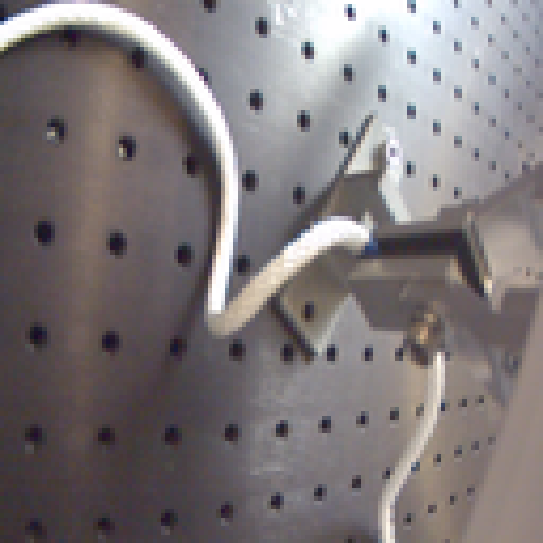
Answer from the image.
What's the front-to-back distance from the surface at (137, 23) to the surface at (388, 129), relative to the camera? [cm] Roughly is fine.
8
What's nearer the camera in this picture, the surface at (468, 477) or the surface at (260, 163)?
surface at (260, 163)
From where this photo was taken, how far away is the surface at (184, 375)? [cm] Roughly is fine.
15
For the surface at (307, 434) and the surface at (6, 362), whose distance to the camera is larger?
surface at (307, 434)
I'm wondering how far the surface at (260, 163) is from the surface at (468, 477). [cm] Roughly is fine.
22
Roughly how far is the surface at (388, 129) from the surface at (137, 23) in the actual scene? [cm] Roughly is fine.
13
Determine the distance from the surface at (184, 375) to the surface at (6, 362). [cm] Roughly is fine.
6
